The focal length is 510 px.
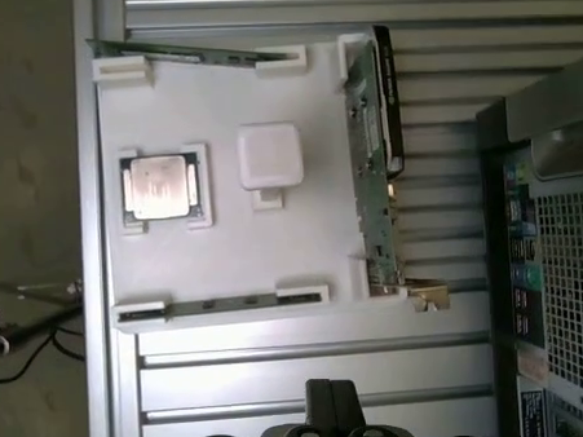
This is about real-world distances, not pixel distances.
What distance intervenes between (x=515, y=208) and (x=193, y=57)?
0.25 m

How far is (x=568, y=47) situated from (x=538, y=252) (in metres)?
0.17

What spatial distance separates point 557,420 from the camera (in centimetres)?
35.2

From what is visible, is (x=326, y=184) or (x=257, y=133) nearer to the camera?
(x=257, y=133)

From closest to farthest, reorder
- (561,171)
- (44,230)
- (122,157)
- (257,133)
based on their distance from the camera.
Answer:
(257,133) < (561,171) < (122,157) < (44,230)

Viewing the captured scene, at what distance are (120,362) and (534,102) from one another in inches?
12.70

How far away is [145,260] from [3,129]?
3.508ft

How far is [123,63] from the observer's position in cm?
33.7

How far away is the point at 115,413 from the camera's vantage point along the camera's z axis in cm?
36.8

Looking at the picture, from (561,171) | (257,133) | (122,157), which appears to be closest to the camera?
(257,133)

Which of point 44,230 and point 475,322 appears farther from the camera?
point 44,230

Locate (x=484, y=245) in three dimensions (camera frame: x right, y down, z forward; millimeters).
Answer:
(144, 20, 380)

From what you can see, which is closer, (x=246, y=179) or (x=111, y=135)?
(x=246, y=179)

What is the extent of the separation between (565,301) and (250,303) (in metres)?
0.20

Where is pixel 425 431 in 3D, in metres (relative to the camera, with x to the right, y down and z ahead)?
(0.098, 0.156, 0.375)

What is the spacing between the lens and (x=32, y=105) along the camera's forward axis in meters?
1.22

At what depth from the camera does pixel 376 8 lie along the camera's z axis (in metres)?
0.38

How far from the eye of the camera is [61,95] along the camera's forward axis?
3.999 ft

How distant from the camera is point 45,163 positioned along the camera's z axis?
3.984 feet

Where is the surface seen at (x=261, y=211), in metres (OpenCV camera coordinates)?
(-0.021, -0.005, 0.363)

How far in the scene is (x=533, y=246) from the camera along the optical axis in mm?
333

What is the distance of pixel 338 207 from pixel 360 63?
10.2 cm

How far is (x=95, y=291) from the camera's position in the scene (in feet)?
1.20
